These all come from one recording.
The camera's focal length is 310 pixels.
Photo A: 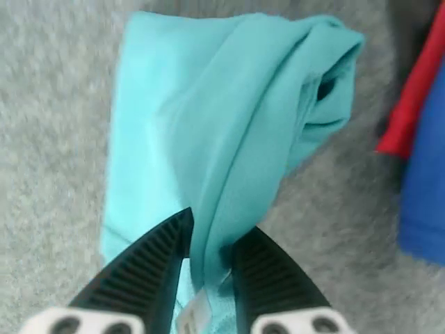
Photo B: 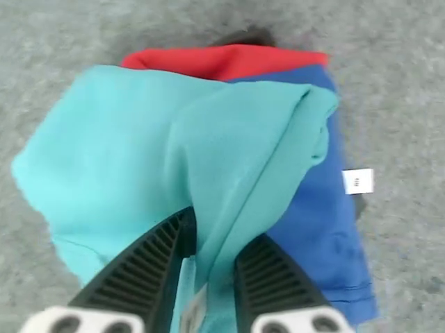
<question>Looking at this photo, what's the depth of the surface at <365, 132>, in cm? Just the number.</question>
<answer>24.0</answer>
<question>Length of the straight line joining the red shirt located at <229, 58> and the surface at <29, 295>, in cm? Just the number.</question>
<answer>23.9</answer>
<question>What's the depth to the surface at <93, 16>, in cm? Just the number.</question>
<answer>25.8</answer>
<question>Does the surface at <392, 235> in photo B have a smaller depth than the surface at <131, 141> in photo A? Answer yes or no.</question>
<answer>no</answer>
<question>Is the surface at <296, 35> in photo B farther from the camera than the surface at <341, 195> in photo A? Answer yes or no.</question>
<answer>yes</answer>
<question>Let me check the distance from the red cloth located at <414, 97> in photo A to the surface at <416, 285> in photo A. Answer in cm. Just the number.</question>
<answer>12.9</answer>
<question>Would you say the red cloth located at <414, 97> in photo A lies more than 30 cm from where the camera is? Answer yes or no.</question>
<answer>no</answer>
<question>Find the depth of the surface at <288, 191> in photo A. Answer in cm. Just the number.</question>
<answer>20.7</answer>
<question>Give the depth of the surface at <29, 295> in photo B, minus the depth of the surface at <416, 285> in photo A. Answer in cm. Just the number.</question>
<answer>3.5</answer>
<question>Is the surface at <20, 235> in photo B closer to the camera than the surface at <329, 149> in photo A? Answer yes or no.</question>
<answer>no</answer>
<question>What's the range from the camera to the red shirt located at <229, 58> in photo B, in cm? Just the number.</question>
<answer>21.1</answer>
